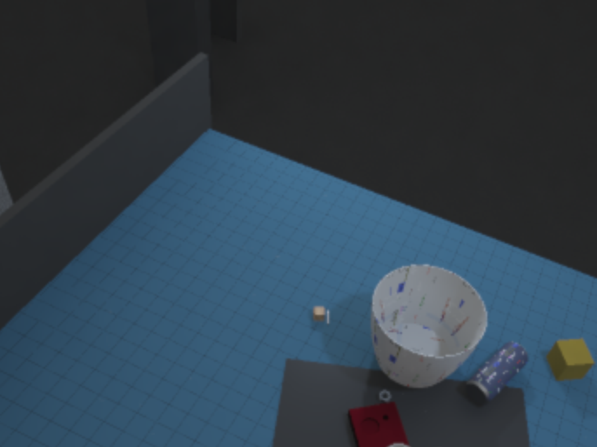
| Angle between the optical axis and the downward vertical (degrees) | 45 deg |
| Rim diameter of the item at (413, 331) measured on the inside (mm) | 197 millimetres |
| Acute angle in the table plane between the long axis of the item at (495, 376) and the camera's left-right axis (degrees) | 43 deg |
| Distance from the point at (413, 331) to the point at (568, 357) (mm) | 291 millimetres |
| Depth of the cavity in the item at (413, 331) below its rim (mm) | 141 millimetres |
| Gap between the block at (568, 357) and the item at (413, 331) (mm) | 176 millimetres |
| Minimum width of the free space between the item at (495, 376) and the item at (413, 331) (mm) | 30 millimetres |
